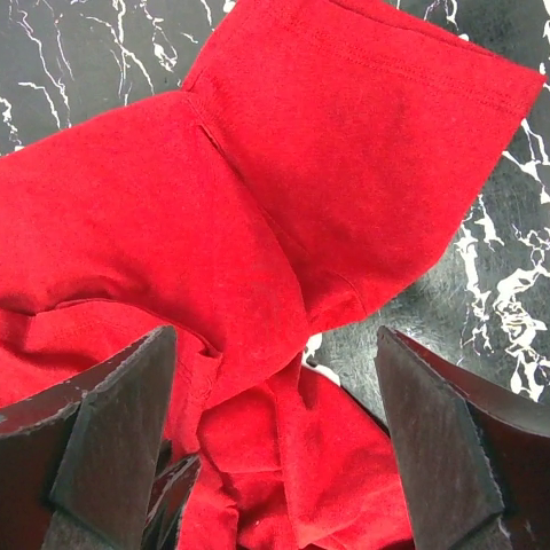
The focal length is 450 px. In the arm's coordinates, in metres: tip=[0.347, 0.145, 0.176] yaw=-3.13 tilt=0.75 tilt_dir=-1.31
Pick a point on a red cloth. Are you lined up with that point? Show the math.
Red cloth: at (249, 206)
Where the gripper would land if lowered straight down: (326, 278)
Gap right in the image ≈ -0.049 m
Gap up in the image ≈ 0.046 m
Image right, in the arm's axes = (cos(yaw), sin(yaw)) = (cos(-3.13), sin(-3.13)) = (-1.000, -0.012)
Image up, in the arm's axes = (-sin(yaw), cos(yaw)) = (0.012, -1.000)
Move = gap right · image right + gap up · image up = -0.049 · (-1.000, -0.012) + 0.046 · (0.012, -1.000) = (0.050, -0.045) m
Goal = tip + move = (0.347, 0.145) + (0.050, -0.045) = (0.397, 0.100) m
Distance to move = √(0.050² + (-0.045)²) = 0.067 m
Lined up (within 0.02 m)? 0.067 ≥ 0.02, so no
